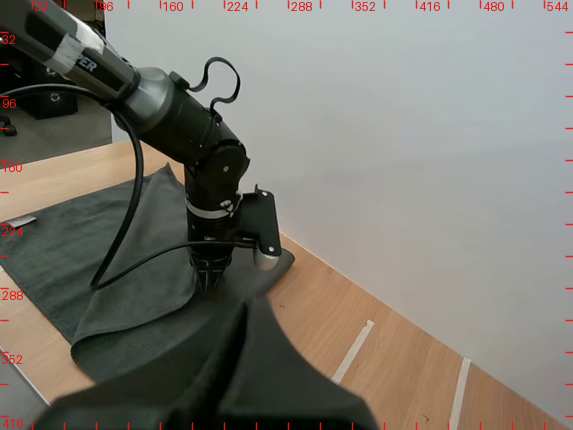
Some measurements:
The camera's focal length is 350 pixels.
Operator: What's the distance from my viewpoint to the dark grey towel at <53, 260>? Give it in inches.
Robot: 19.6 inches
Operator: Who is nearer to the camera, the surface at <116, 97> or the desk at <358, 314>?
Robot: the surface at <116, 97>
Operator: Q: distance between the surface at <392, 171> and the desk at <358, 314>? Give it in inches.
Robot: 9.7 inches
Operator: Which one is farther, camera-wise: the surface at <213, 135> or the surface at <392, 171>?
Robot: the surface at <392, 171>
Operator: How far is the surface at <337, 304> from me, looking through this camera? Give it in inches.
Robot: 23.5 inches
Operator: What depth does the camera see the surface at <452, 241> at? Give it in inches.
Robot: 20.4 inches
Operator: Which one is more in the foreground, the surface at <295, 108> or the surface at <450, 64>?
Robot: the surface at <450, 64>
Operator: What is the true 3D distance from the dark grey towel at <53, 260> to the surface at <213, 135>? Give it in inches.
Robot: 13.2 inches
